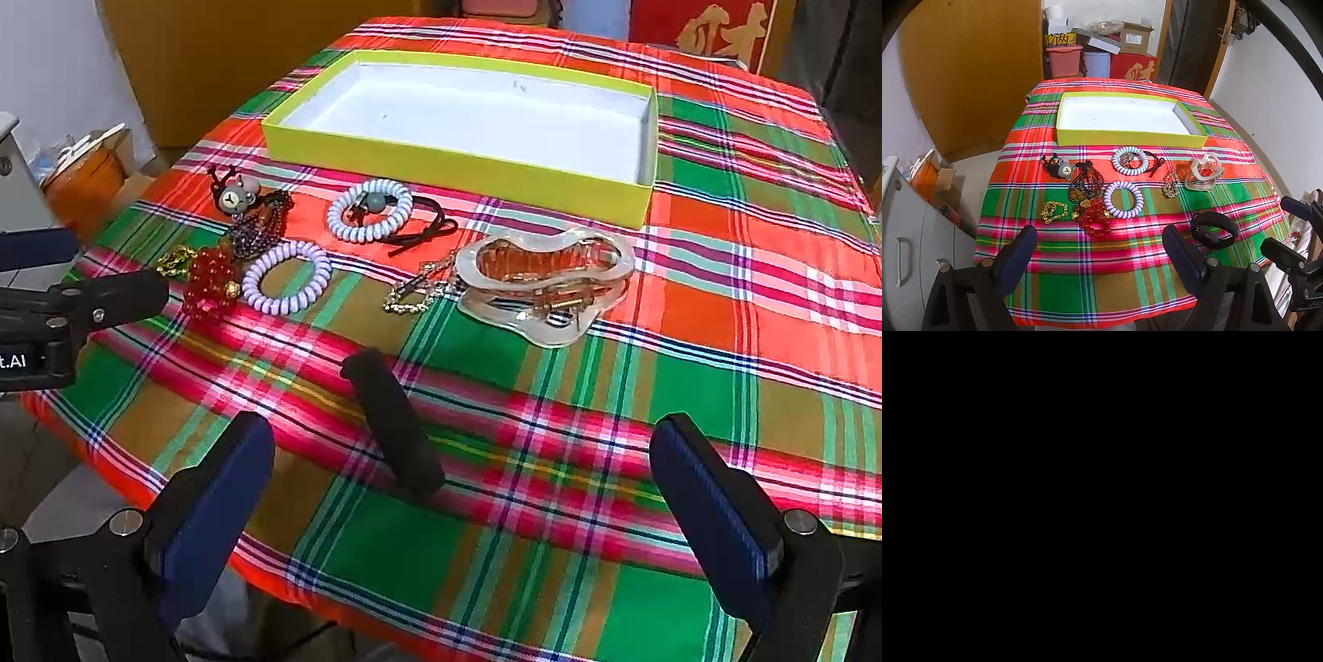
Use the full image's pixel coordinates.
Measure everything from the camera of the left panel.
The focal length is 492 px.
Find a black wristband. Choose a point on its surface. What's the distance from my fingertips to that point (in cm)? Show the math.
Where the fingertips would meet: pixel (462, 421), depth ≈ 12.9 cm
Black wristband: pixel (394, 424), depth ≈ 16.1 cm
Forward = object depth − fingertip depth = 16.1 − 12.9 = 3.2 cm
Right of the fingertips ≈ -2.3 cm
Down from the fingertips ≈ 1.1 cm
Straight-line distance = √(forward² + right² + down²) = √(3.2² + (-2.3)² + 1.1²) = 4.1 cm
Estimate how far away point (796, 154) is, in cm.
35.4
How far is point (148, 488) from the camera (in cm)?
18.5
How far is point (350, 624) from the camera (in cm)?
15.6
